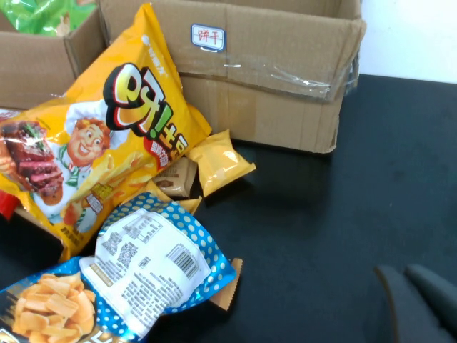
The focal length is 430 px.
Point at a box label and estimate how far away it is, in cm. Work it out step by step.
Position in the image: (207, 37)
Endpoints: (191, 35), (225, 41)
Size in the image = sqrt((225 - 191)^2 + (41 - 35)^2) = 35 px
Actual size ≈ 3.9 cm
Depth = focal length * actual size / size in the image = 430 * 3.9 / 35 = 47.9 cm
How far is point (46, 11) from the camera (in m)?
0.598
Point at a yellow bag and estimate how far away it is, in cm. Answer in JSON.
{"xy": [78, 153], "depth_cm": 41.4}
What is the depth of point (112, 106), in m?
0.430
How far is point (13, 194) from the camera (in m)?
0.403
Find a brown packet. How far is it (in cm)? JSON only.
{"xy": [175, 181], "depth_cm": 52.2}
